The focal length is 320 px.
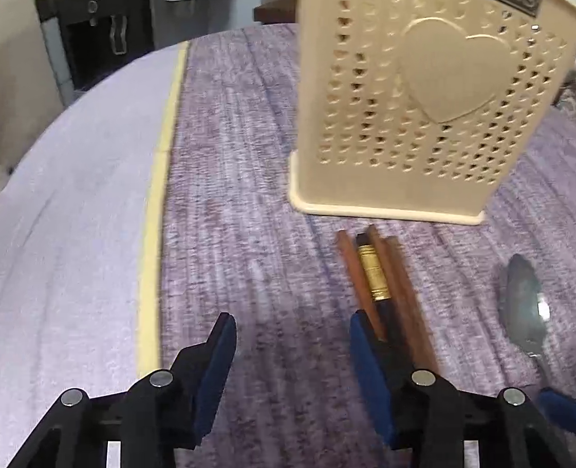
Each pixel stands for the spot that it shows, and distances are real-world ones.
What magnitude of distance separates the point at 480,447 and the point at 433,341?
7.7 cm

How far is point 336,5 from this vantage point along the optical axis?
0.299ft

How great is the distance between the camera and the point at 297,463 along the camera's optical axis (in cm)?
9.9

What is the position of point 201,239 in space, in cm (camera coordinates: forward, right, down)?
(16.6, -4.7, 0.3)

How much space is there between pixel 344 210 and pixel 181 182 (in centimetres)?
10.4

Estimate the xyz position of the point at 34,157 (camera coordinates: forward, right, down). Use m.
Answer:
(0.214, -0.233, -0.071)

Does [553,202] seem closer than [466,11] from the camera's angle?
No

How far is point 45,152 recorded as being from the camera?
0.219 m

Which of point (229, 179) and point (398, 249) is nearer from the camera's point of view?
point (398, 249)

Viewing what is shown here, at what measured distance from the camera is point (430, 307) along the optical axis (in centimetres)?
14.4

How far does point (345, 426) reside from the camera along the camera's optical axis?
0.109 meters

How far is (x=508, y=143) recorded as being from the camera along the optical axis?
13.2cm

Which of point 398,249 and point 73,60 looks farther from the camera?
point 73,60

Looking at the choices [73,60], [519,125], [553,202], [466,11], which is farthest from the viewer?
[73,60]

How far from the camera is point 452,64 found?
10.3 centimetres

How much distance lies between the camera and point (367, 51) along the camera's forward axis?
0.345 ft

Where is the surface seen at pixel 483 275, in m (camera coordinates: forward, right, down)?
(0.157, 0.113, 0.024)

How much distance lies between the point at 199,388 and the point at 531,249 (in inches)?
8.52

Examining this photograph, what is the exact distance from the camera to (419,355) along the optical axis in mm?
125

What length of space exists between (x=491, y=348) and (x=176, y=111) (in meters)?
0.290

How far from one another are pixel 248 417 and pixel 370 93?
14.3 cm

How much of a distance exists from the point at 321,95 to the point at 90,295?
149mm

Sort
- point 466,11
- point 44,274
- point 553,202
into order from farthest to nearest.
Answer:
point 553,202, point 44,274, point 466,11
